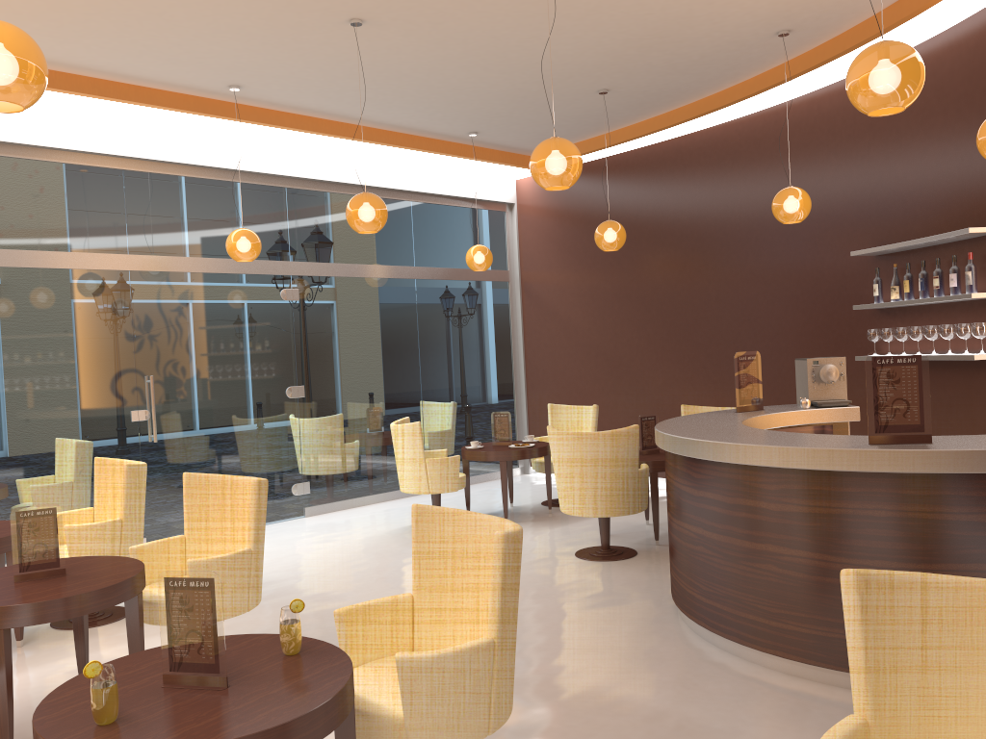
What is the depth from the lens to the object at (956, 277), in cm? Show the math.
Edges: (953, 254), (955, 295)
Actual size across the view: about 29.4 cm
Apparent size = sqrt((955 - 953)^2 + (295 - 254)^2) = 41 px
Focal length: about 850 px
Distance = focal length * actual size / apparent size = 850 * 29.4 / 41 = 609.5 cm
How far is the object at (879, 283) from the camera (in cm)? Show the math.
Edges: (876, 267), (879, 303)
Actual size across the view: about 29.4 cm
Apparent size = sqrt((879 - 876)^2 + (303 - 267)^2) = 36 px
Distance = focal length * actual size / apparent size = 850 * 29.4 / 36 = 694.2 cm
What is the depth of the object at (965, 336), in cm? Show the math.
Edges: (963, 322), (964, 354)
Actual size across the view: about 22.4 cm
Apparent size = sqrt((964 - 963)^2 + (354 - 322)^2) = 32 px
Distance = focal length * actual size / apparent size = 850 * 22.4 / 32 = 595.0 cm
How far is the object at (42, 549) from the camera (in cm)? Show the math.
Edges: (39, 507), (39, 578)
Actual size across the view: about 32.2 cm
Apparent size = 578 - 507 = 71 px
Distance = focal length * actual size / apparent size = 850 * 32.2 / 71 = 385.5 cm
